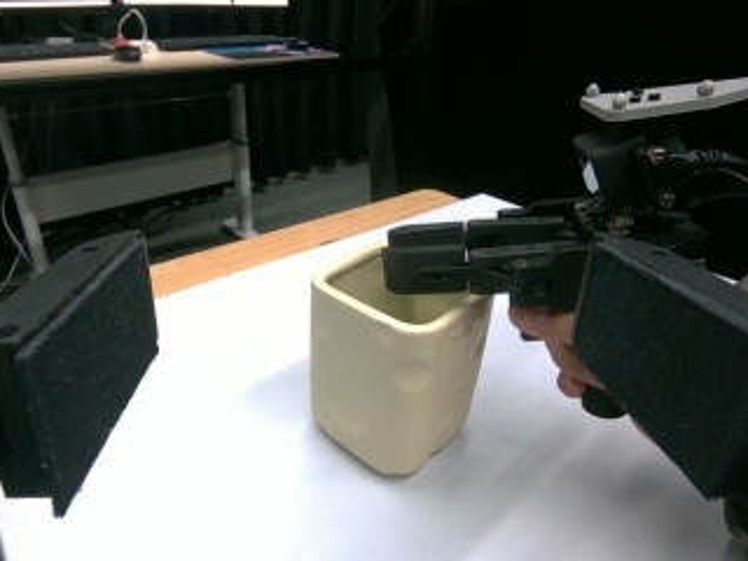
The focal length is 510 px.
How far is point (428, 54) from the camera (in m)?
1.382
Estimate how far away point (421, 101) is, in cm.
141.6
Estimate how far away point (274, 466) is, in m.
0.300
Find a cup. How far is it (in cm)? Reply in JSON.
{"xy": [396, 375], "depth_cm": 25.0}
